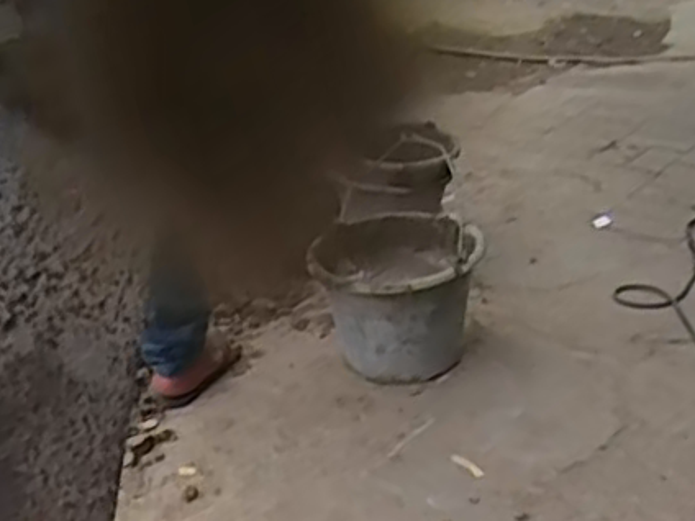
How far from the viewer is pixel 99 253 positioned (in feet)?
0.993

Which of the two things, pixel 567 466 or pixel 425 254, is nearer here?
pixel 567 466

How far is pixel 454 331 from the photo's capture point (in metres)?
1.449

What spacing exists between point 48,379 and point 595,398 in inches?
47.28

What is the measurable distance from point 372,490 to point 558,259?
87.8 centimetres

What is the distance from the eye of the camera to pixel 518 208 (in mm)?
2133

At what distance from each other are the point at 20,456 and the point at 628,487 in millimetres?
1068

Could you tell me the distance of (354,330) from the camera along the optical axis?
4.731 ft

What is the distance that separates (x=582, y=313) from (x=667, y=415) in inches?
16.03

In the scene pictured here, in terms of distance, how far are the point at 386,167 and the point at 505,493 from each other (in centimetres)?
74.6

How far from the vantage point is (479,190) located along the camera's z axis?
2.205 metres

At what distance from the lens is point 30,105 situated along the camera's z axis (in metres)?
1.945

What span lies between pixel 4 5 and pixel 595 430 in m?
1.377

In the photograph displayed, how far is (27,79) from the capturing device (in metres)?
1.913

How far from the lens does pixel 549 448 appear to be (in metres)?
1.280

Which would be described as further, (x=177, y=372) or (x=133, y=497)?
(x=177, y=372)

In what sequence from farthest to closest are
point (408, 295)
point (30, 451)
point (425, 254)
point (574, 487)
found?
point (425, 254) > point (408, 295) > point (574, 487) > point (30, 451)

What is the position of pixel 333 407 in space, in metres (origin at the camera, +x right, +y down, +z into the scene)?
(-0.021, 0.223, 1.415)

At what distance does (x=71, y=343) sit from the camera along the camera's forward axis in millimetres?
282

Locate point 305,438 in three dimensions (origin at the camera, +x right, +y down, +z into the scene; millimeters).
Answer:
(-60, 257, 1344)

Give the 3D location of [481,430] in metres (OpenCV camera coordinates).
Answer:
(0.190, 0.242, 1.326)

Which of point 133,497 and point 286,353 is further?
point 286,353

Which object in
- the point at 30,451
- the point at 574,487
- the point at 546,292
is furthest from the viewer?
the point at 546,292
